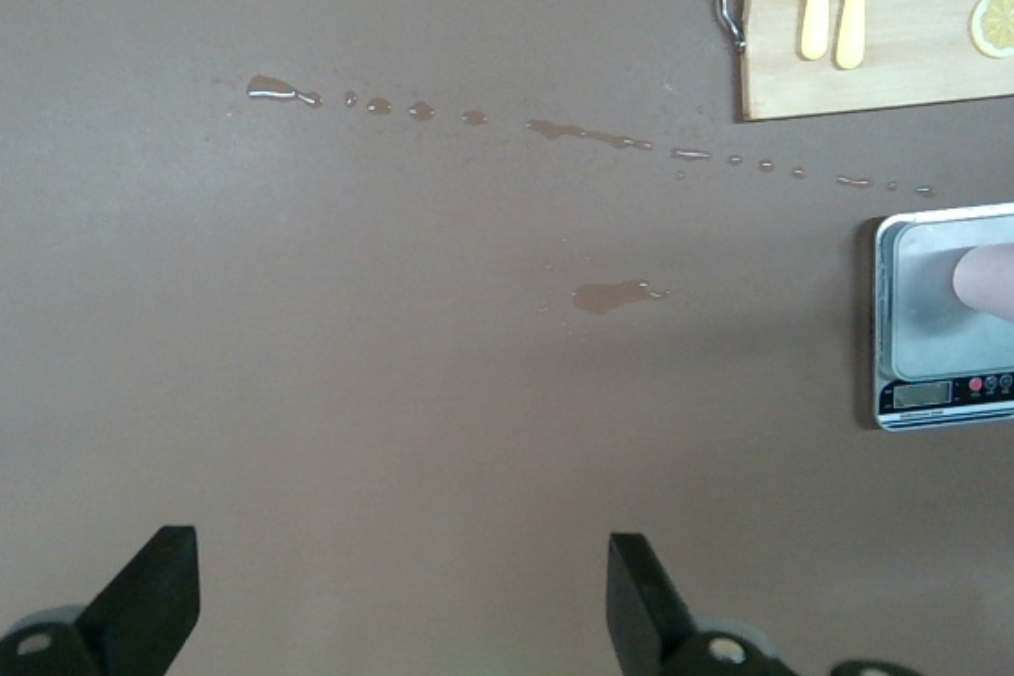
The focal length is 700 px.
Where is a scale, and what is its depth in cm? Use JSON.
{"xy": [942, 353], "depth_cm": 62.1}
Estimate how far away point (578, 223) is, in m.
0.628
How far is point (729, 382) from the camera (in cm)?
65.7
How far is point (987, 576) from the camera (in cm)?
70.1
